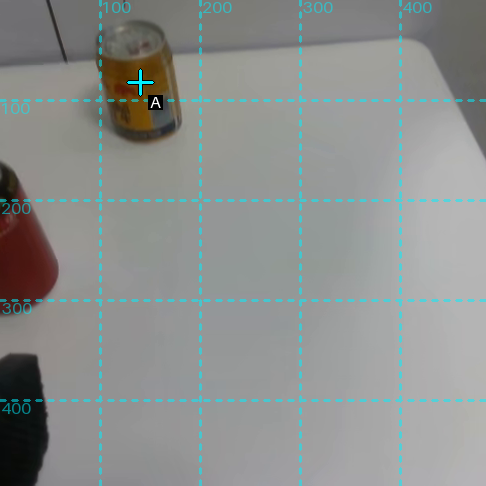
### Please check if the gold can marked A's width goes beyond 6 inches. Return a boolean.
False

